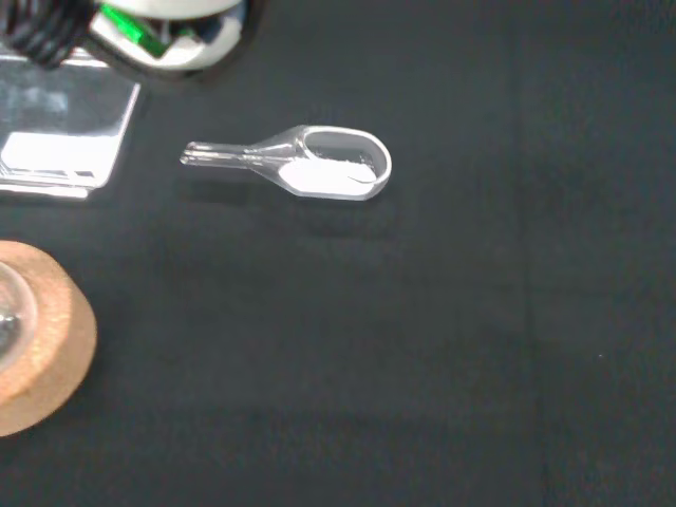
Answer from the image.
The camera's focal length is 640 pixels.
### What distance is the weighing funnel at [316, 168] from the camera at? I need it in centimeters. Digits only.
33.4

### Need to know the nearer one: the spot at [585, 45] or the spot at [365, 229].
spot at [365, 229]

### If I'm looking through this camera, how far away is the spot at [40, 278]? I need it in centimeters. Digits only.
27.0

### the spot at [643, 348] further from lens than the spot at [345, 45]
No.

